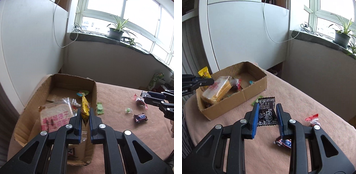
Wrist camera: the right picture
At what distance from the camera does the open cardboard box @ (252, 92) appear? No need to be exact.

About 27 centimetres.

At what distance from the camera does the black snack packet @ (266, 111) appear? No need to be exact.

About 11 centimetres.

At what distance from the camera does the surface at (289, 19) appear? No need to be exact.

About 51 centimetres.

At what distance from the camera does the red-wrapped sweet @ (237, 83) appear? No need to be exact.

About 30 centimetres.

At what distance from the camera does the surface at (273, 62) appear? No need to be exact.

About 68 centimetres.

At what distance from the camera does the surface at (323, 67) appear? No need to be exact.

About 54 centimetres.

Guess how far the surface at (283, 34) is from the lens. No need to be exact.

It's about 58 centimetres away.

